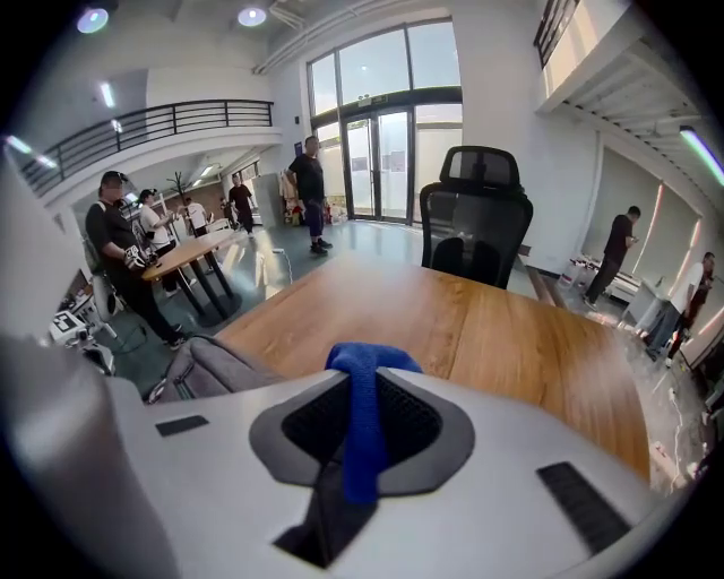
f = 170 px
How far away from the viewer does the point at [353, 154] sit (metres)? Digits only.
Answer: 3.45
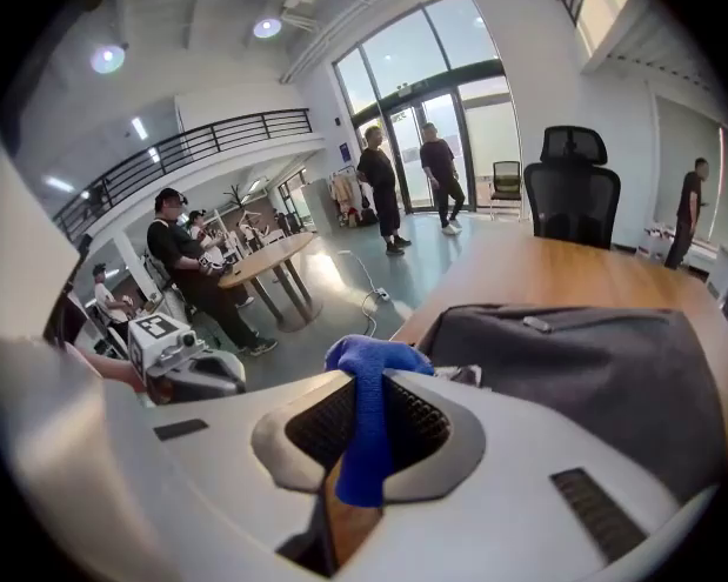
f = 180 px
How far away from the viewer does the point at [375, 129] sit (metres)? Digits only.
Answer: 1.83
